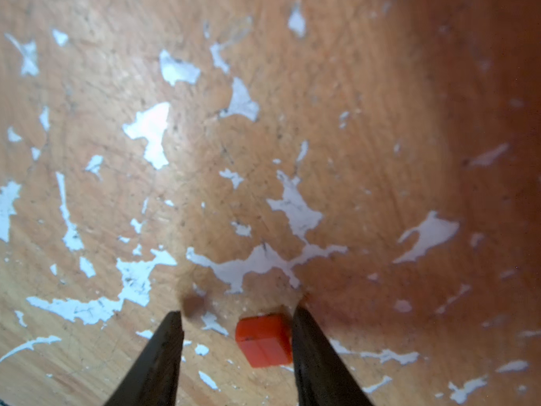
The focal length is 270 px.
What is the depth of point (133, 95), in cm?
6.5
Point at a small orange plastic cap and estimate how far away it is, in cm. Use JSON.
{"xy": [262, 334], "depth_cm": 9.4}
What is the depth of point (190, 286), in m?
0.094
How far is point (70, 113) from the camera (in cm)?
6.9
